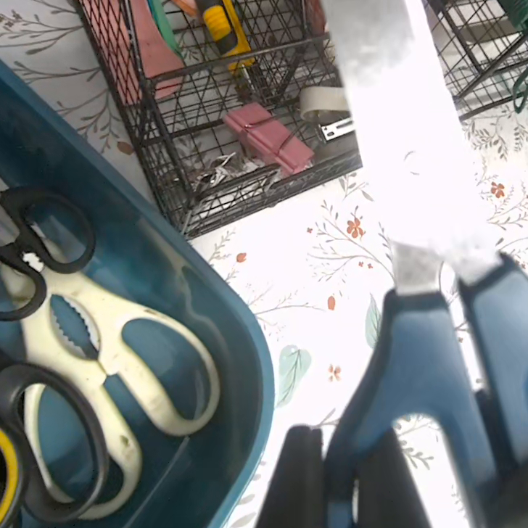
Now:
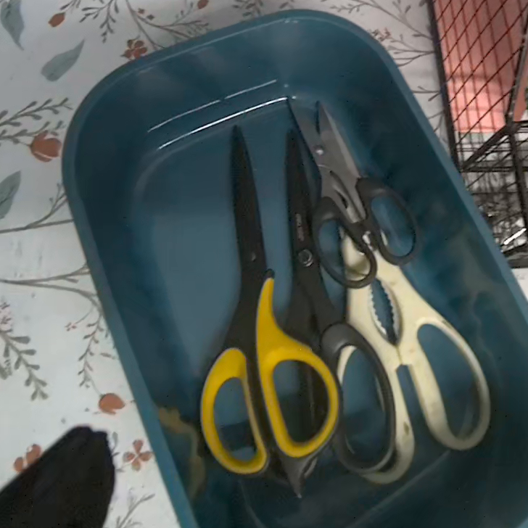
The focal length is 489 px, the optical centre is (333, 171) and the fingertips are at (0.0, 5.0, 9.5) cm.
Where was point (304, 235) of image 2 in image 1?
out of view
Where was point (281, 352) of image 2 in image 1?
out of view
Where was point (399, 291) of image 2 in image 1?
[86, 299]
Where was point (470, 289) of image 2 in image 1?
[172, 265]
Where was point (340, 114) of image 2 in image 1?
out of view
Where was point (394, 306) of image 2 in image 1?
[86, 317]
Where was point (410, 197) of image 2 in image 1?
[75, 192]
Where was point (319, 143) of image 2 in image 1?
out of view
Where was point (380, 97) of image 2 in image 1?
out of view
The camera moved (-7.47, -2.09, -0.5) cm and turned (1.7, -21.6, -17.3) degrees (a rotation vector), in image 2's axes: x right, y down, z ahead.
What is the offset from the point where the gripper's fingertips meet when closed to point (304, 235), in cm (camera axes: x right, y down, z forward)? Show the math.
In image 1: out of view, so can't triangulate
Estimated depth ≈ 27.4 cm
Right of the camera ≈ -1.6 cm
Down from the camera ≈ 3.3 cm
Offset = (right, down, depth) − fingertips = (-1.6, 3.3, 27.4) − (0.0, 5.0, 9.5) = (-1.6, -1.7, 17.9) cm
Is that point where the fingertips would close? no
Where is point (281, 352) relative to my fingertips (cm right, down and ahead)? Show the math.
In image 1: out of view, so can't triangulate
Estimated depth ≈ 24.1 cm
Right of the camera ≈ -2.6 cm
Down from the camera ≈ 8.3 cm
Offset = (right, down, depth) − fingertips = (-2.6, 8.3, 24.1) − (0.0, 5.0, 9.5) = (-2.6, 3.3, 14.6) cm
Is that point where the fingertips would close? no
